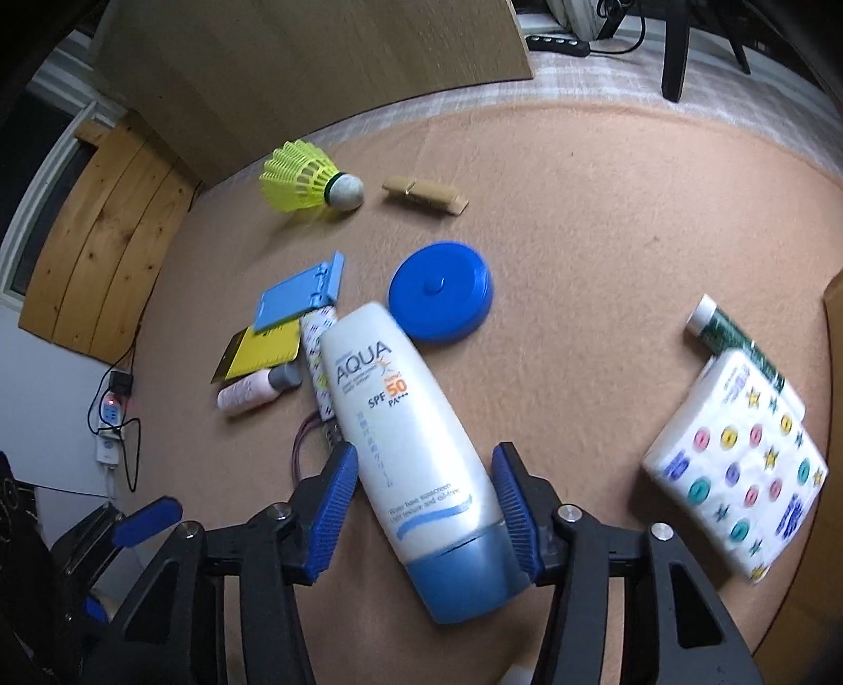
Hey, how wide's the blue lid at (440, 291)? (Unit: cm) roughly 4.8cm
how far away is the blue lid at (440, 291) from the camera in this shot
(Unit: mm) Looks like 144mm.
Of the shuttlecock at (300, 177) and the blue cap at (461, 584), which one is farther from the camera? Probably the shuttlecock.
